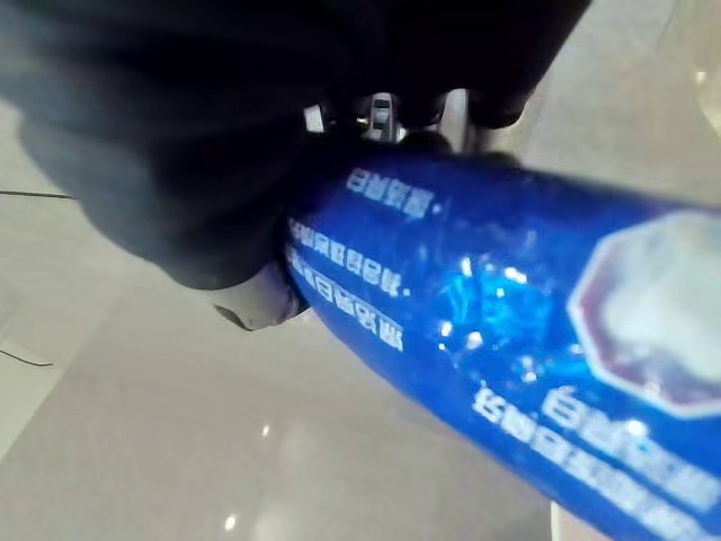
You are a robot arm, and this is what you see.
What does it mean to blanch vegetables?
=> It means boiling them briefly and then cooling them quickly in cold water.
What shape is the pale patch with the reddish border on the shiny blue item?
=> It looks like an octagon.
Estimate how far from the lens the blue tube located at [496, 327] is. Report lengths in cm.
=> 5.0 centimetres.
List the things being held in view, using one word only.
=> Package
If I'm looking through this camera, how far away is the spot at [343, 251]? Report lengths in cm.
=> 6.5 centimetres.
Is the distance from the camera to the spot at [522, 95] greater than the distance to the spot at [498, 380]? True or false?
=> True.
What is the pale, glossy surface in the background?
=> It is a floor.
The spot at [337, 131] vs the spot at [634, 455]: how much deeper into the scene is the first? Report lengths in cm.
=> 3.4 centimetres.
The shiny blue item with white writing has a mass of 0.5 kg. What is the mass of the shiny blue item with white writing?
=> Its mass is 0.5 kg.
